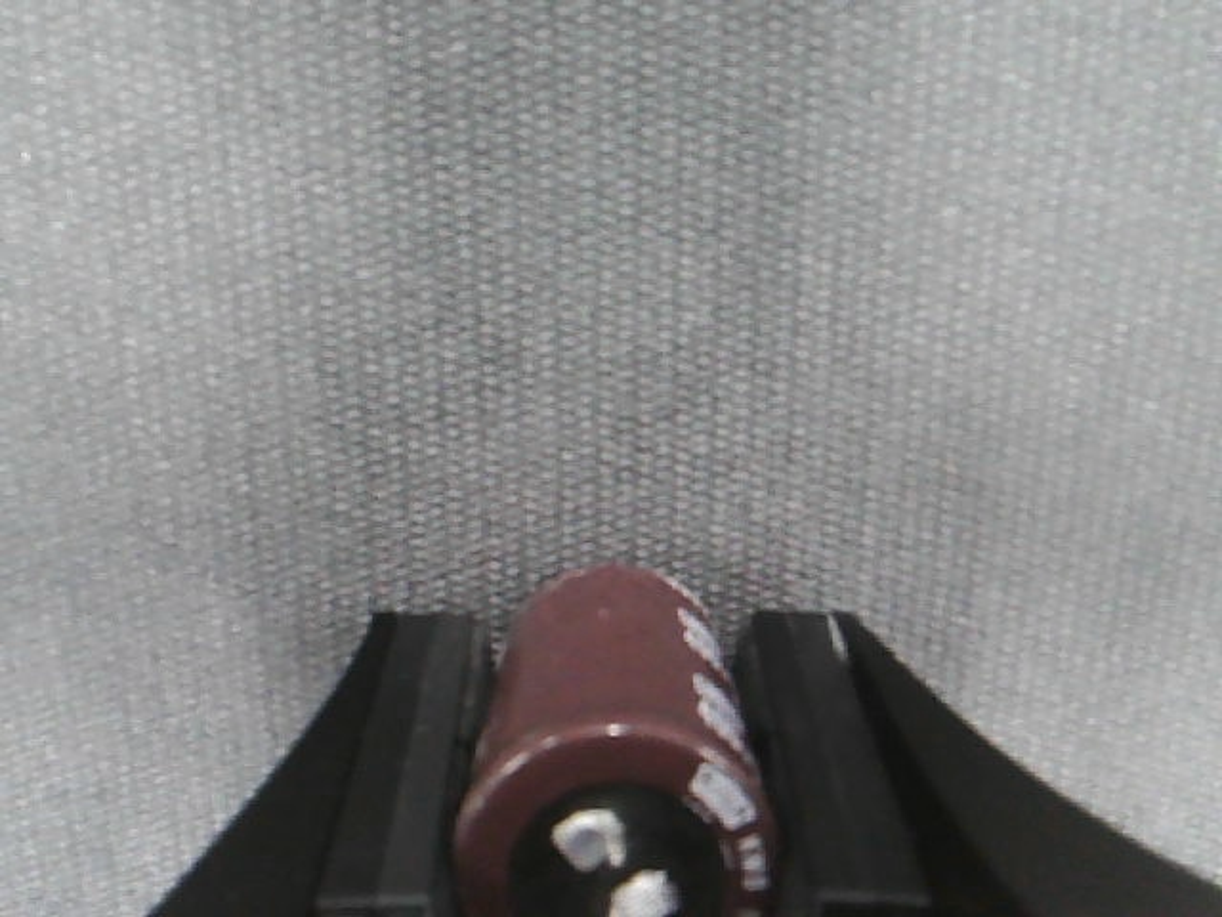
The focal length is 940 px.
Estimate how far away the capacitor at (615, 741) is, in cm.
8.9
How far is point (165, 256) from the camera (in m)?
0.118
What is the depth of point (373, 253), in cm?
11.7
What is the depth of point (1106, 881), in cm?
6.8
